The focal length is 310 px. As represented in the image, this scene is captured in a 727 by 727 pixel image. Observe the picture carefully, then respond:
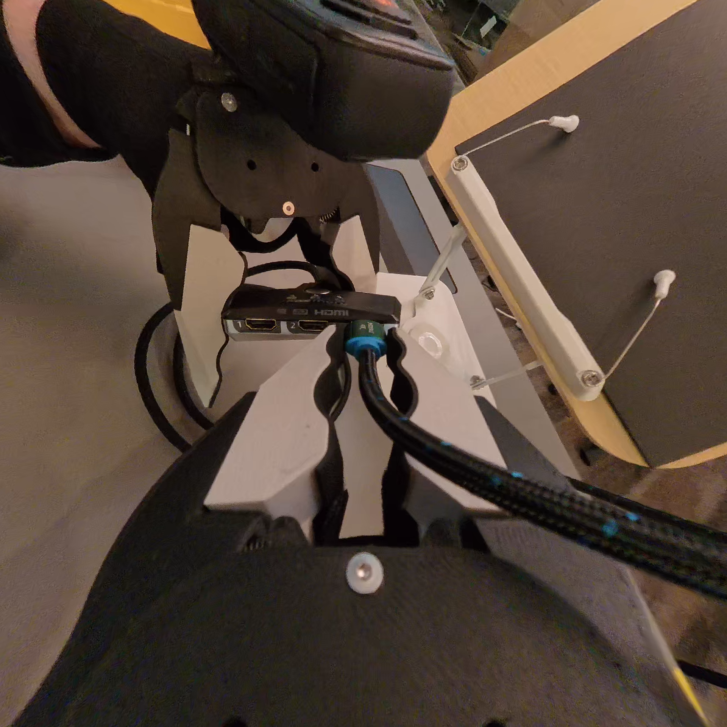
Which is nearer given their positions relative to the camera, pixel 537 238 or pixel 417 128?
pixel 417 128

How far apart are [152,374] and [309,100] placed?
25.3cm

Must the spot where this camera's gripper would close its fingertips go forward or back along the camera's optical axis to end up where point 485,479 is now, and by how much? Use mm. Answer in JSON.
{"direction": "back", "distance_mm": 89}

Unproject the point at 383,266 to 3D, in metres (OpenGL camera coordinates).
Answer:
(0.028, 0.135, -0.425)

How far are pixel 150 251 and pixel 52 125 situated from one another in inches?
5.05

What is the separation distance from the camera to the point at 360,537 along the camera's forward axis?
0.271 meters

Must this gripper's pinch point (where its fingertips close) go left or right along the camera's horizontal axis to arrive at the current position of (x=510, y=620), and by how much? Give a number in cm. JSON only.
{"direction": "right", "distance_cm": 2.1}

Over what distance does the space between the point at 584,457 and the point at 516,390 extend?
1476 mm

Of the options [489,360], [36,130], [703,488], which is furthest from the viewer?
[703,488]

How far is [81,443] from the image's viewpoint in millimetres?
216

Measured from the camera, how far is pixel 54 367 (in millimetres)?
226

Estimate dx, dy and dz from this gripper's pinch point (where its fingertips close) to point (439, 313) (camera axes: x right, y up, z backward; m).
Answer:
(0.105, 0.055, -0.276)

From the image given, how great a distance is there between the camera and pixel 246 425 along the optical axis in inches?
3.25

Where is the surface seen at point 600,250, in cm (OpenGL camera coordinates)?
(17.4, 8.3, -22.5)

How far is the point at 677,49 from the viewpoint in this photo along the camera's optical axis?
228 millimetres

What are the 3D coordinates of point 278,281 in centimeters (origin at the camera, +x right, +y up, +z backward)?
(-9.5, 9.2, -34.2)

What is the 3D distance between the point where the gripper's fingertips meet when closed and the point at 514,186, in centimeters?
19.9

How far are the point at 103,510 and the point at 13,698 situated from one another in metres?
0.091

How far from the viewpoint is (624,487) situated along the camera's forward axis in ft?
5.197

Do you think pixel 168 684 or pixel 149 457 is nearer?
pixel 168 684

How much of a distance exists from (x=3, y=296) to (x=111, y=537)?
0.198 m

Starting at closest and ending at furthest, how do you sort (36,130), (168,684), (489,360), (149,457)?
(168,684) → (36,130) → (149,457) → (489,360)

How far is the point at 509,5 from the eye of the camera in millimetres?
3480

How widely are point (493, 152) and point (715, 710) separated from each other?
2331 mm

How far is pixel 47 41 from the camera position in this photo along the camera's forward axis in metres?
0.141

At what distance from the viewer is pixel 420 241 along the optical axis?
0.486 metres

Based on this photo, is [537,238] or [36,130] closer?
[36,130]
